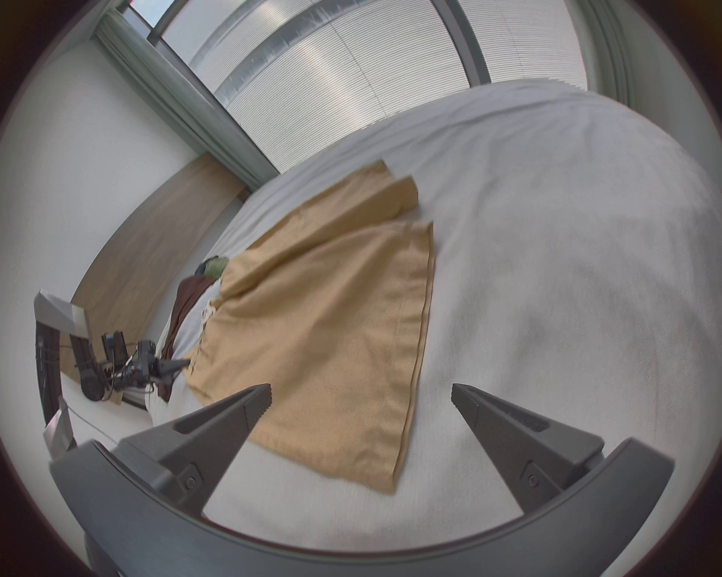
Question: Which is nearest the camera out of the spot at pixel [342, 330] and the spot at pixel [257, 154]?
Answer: That's the spot at pixel [342, 330].

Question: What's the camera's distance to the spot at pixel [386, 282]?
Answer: I'd say 0.188 m.

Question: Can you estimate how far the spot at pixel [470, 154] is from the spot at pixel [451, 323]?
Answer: Estimated: 0.291 m.

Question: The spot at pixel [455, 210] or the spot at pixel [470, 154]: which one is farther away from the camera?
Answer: It's the spot at pixel [470, 154].

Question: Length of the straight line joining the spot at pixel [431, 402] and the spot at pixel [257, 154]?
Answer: It's about 1.513 m.

